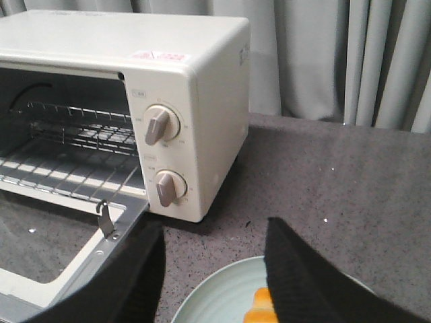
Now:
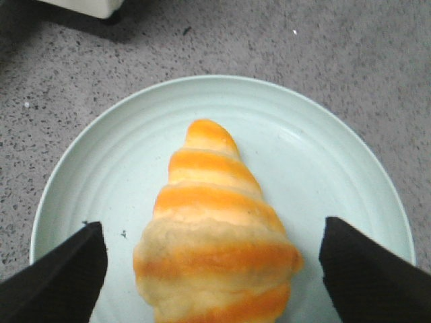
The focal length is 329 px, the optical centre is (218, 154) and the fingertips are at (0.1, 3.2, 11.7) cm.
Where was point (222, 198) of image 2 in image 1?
out of view
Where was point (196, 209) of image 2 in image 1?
out of view
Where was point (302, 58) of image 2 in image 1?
[333, 238]
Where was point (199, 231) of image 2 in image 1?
out of view
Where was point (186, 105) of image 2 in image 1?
[251, 278]
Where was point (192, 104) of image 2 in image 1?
[255, 277]
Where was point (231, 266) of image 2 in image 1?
out of view
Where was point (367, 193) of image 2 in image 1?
out of view
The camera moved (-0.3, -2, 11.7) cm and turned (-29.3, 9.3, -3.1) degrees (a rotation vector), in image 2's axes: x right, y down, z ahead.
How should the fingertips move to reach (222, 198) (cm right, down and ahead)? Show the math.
Same point in image 1: out of view, so can't triangulate
Depth by eye ≈ 16.5 cm
Right of the camera = (x − centre x) × depth ÷ focal length = (222 − 218) × 16.5 ÷ 329 = 0.2 cm
Down from the camera = (y − centre y) × depth ÷ focal length = (198 − 154) × 16.5 ÷ 329 = 2.2 cm
Offset = (right, down, depth) − fingertips = (0.2, 2.2, 16.5) − (0.1, 3.2, 11.7) = (0.1, -1.0, 4.8) cm
If I closed now, would that point be between the fingertips? no
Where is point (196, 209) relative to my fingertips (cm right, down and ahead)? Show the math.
Same point in image 1: out of view, so can't triangulate
Depth by eye ≈ 16.4 cm
Right of the camera = (x − centre x) × depth ÷ focal length = (196 − 218) × 16.4 ÷ 329 = -1.1 cm
Down from the camera = (y − centre y) × depth ÷ focal length = (209 − 154) × 16.4 ÷ 329 = 2.7 cm
Offset = (right, down, depth) − fingertips = (-1.1, 2.7, 16.4) − (0.1, 3.2, 11.7) = (-1.2, -0.5, 4.7) cm
If I closed now, would that point be between the fingertips? no
